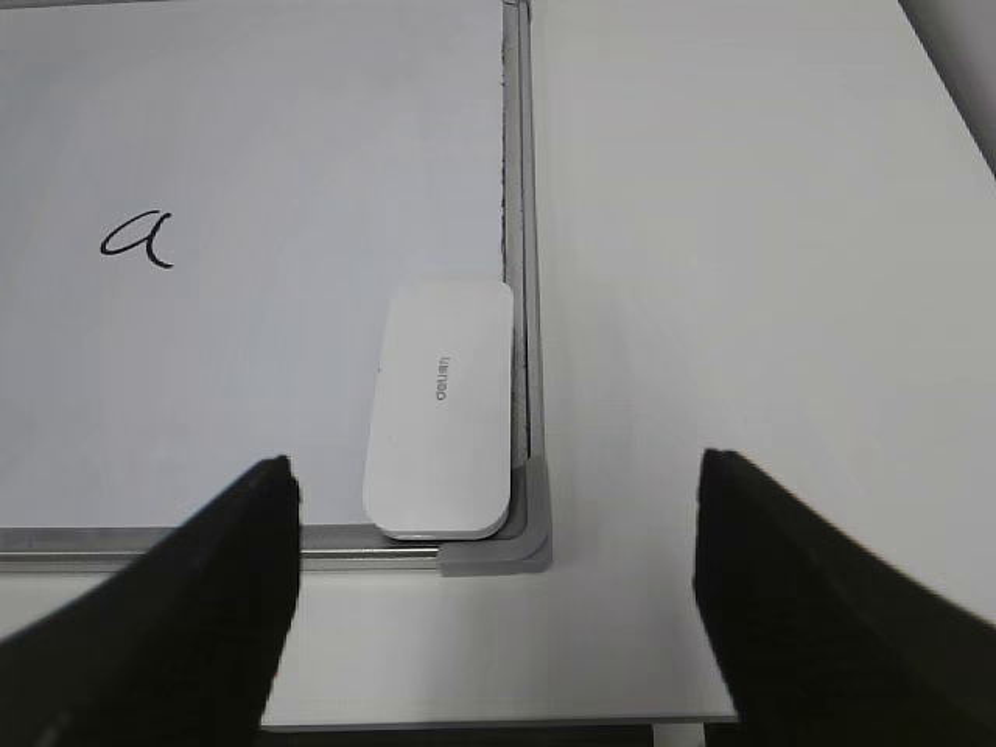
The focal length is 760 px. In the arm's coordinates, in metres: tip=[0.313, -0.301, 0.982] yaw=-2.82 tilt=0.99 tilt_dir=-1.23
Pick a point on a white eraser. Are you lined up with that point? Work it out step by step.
White eraser: pixel (438, 481)
Spot straight below the gripper: (498, 700)
Gap right in the picture ≈ -0.025 m
Gap up in the picture ≈ 0.083 m
Picture right, in the arm's axes = (cos(yaw), sin(yaw)) = (cos(-2.82), sin(-2.82)) = (-0.949, -0.316)
Picture up, in the arm's axes = (-sin(yaw), cos(yaw)) = (0.316, -0.949)
Move = gap right × picture right + gap up × picture up = -0.025 × (-0.949, -0.316) + 0.083 × (0.316, -0.949) = (0.050, -0.071) m
Goal = tip + move = (0.313, -0.301) + (0.050, -0.071) = (0.363, -0.372) m
Distance to move = √(0.050² + (-0.071)²) = 0.087 m
Lined up (within 0.02 m)? 0.087 ≥ 0.02, so no
